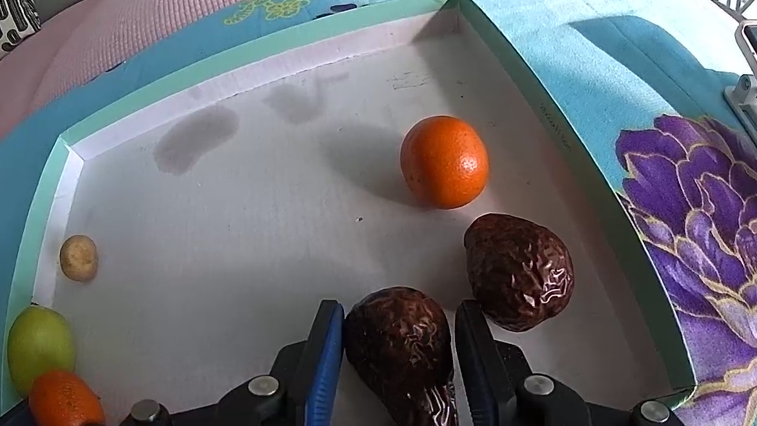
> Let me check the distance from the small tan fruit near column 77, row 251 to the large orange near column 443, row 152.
18.8 cm
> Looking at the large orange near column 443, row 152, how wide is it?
3.2 cm
